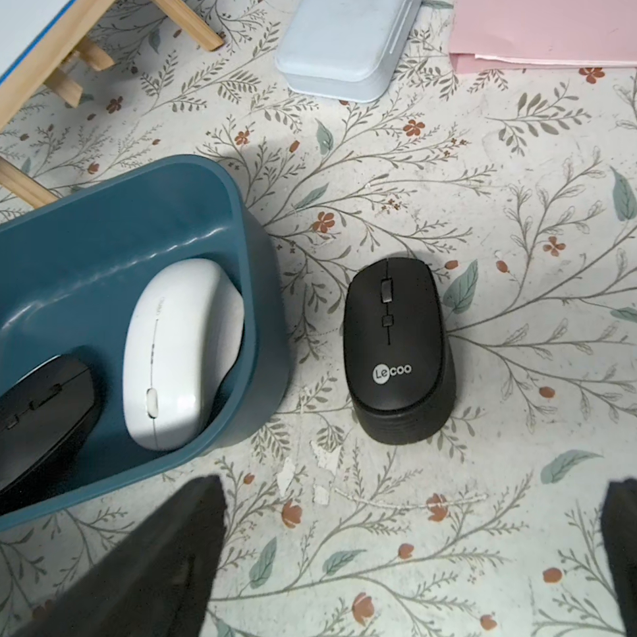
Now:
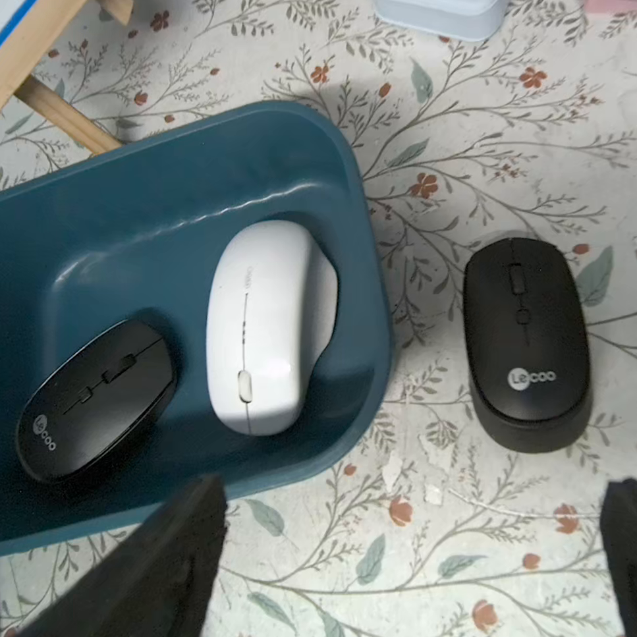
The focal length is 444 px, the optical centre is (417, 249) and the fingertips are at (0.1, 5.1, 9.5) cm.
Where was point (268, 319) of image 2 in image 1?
[175, 341]
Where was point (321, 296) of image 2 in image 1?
[225, 321]
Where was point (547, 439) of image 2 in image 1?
[411, 429]
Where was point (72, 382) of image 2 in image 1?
[3, 411]
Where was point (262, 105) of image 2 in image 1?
[170, 159]
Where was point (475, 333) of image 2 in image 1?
[349, 339]
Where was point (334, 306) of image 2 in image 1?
[240, 331]
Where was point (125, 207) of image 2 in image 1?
[63, 256]
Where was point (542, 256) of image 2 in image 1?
[412, 271]
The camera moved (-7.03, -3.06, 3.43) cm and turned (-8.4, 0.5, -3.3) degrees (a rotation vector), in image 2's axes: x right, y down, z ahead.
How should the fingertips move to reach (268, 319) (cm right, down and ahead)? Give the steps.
Same point in image 1: (175, 341)
Lens distortion: small
Without the rotation = (175, 341) rotated by (8.4, -0.5, 3.3) degrees = (171, 261)
Shift in x = 171 - 268 = -97 px
Pixels from centre = 171 - 417 = -246 px
Depth = (focal length × move right - pixels from centre × move ahead) / shift = (444 × (-7.03) - (-246) × 3.43) / (-97) = (-3121.32 - (-843.78)) / (-97) = -2277.54 / (-97) = 23.5 cm
Right of the camera ≈ -7.9 cm
Down from the camera ≈ 3.5 cm
From the fingertips = (right, down, depth) - fingertips = (-7.9, 3.5, 23.5) - (0.1, 5.1, 9.5) = (-8.0, -1.6, 14.0) cm
Between the fingers? no
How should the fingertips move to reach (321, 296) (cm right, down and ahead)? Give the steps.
Same point in image 1: (225, 321)
Lens distortion: small
Without the rotation = (225, 321) rotated by (8.4, -0.5, 3.3) degrees = (221, 244)
Shift in x = 221 - 321 = -100 px
Pixels from centre = 221 - 417 = -196 px
Depth = (focal length × move right - pixels from centre × move ahead) / shift = (444 × (-7.03) - (-196) × 3.43) / (-100) = (-3121.32 - (-672.28)) / (-100) = -2449.04 / (-100) = 24.5 cm
Right of the camera = (x - centre x) × depth / focal length = (321 - 417) × 24.5 / 444 = -5.3 cm
Down from the camera = (y - centre y) × depth / focal length = (296 - 249) × 24.5 / 444 = 2.6 cm
From the fingertips = (right, down, depth) - fingertips = (-5.3, 2.6, 24.5) - (0.1, 5.1, 9.5) = (-5.4, -2.5, 15.0) cm
Between the fingers? no
